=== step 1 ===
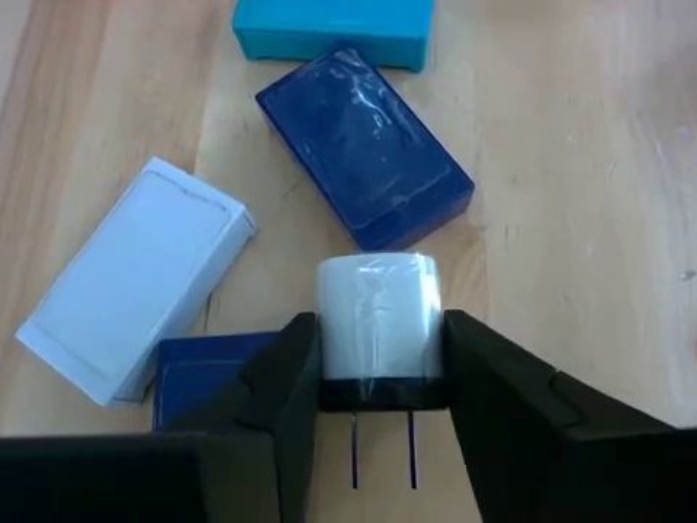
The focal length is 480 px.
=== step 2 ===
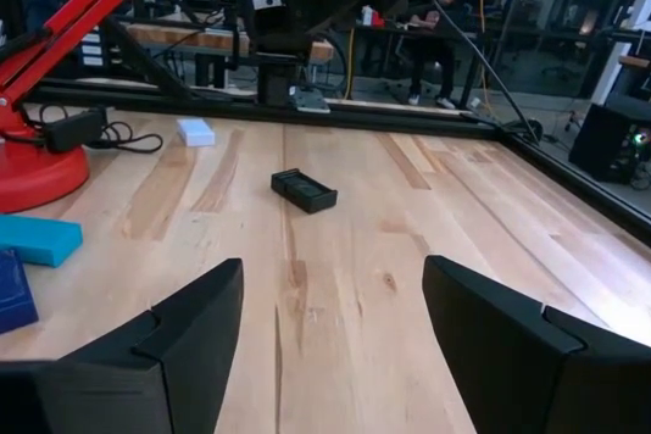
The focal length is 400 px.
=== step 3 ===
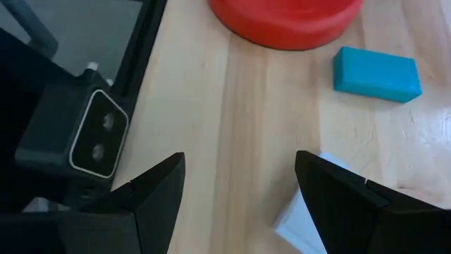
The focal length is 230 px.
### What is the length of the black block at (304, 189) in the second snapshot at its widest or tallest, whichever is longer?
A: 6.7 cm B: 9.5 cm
A

